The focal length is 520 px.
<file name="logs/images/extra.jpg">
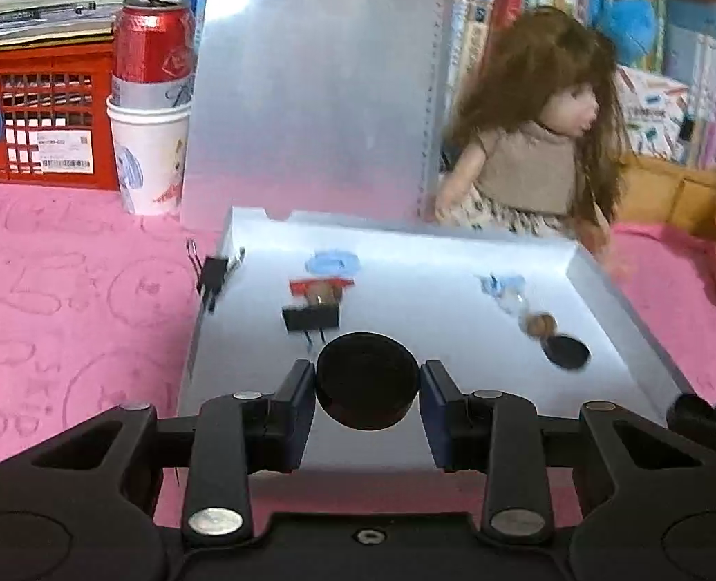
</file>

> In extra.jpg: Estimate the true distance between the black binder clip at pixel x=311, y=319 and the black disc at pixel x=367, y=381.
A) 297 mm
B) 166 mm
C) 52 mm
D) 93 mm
B) 166 mm
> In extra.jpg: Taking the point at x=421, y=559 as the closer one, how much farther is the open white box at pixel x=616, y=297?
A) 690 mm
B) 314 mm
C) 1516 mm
B) 314 mm
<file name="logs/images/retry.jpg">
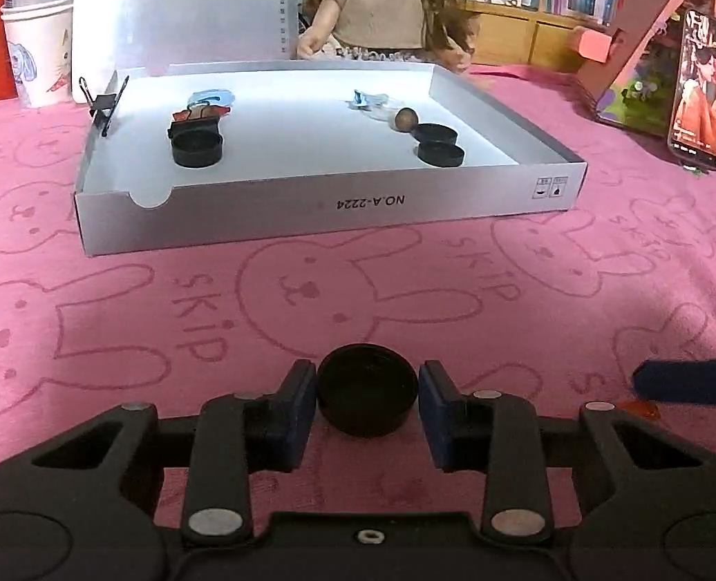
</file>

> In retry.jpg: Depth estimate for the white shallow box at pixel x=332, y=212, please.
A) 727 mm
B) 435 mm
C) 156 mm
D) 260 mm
D) 260 mm
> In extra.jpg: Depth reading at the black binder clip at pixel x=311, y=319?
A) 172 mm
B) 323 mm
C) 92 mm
B) 323 mm
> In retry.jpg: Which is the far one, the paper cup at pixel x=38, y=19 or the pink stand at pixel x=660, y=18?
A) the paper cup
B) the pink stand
B) the pink stand
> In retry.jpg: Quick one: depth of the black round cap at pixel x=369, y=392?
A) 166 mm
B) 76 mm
A) 166 mm
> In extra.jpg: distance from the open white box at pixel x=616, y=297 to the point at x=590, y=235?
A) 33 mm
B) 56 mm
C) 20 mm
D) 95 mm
D) 95 mm
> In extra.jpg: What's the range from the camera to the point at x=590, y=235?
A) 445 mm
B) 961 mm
A) 445 mm
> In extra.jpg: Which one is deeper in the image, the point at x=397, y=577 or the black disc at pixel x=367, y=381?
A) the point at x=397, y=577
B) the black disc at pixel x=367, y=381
B) the black disc at pixel x=367, y=381
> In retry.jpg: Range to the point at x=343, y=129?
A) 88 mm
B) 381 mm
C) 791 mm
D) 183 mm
B) 381 mm
